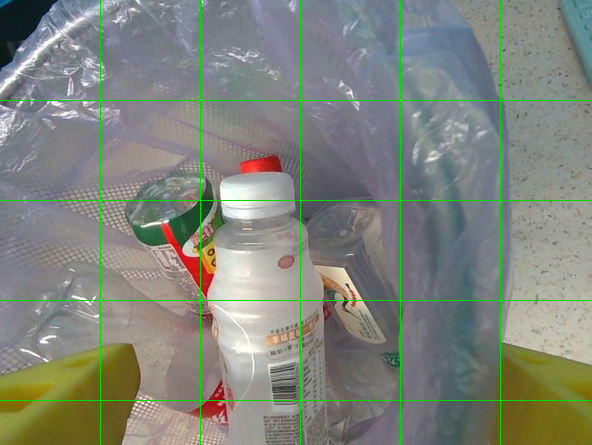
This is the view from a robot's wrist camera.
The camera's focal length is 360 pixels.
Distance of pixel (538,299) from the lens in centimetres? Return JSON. {"result_cm": 29.4}
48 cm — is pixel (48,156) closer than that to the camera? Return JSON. {"result": true}
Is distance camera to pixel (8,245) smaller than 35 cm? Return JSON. {"result": true}
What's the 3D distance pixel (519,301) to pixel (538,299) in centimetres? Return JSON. {"result_cm": 1.4}
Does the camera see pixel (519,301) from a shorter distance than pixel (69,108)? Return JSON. {"result": false}
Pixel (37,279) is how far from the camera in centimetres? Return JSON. {"result_cm": 22.4}
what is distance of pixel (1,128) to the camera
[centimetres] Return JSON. {"result_cm": 20.0}
